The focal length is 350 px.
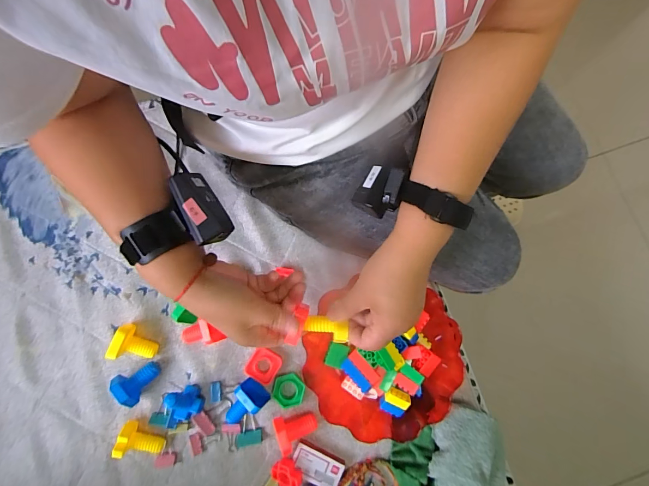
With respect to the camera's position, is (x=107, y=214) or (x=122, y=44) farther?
(x=107, y=214)

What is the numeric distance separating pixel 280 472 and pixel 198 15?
1.645 ft

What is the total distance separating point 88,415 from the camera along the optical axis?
1.610ft

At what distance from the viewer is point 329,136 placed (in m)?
0.339

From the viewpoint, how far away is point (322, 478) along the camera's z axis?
1.520 ft

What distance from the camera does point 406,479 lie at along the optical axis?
448 mm

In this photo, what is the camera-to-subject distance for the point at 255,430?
48.7cm

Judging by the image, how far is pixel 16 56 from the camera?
183 mm

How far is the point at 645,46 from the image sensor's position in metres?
1.346

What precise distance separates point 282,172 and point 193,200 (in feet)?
0.385

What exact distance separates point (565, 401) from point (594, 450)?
136 mm

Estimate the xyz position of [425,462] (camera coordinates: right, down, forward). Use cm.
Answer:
(13.3, 28.6, 45.5)

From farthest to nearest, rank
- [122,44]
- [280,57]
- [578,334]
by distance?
[578,334] > [280,57] > [122,44]

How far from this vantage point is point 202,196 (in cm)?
32.5

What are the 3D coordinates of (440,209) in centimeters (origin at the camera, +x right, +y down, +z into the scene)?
(9.9, -2.9, 29.0)

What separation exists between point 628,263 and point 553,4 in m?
1.061

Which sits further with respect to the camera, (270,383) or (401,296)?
(270,383)

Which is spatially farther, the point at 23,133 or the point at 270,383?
the point at 270,383

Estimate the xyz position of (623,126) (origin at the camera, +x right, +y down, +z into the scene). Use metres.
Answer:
(1.241, -0.485, 1.373)

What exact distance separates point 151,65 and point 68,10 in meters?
0.034

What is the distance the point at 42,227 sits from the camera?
53.6 centimetres

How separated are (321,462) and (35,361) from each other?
1.380 ft

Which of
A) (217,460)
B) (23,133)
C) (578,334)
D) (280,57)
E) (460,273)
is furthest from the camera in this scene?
(578,334)
